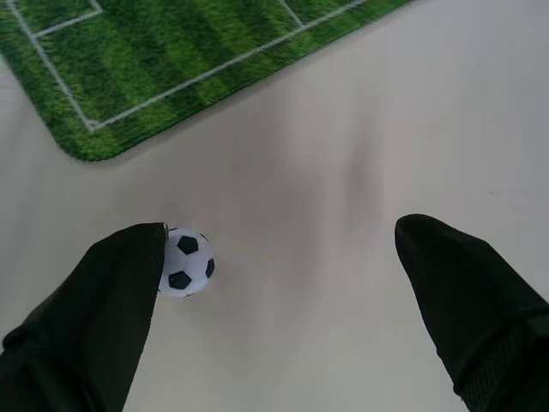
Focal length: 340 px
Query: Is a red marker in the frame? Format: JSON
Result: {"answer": false}
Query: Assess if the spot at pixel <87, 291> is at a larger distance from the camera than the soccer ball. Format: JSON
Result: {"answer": false}
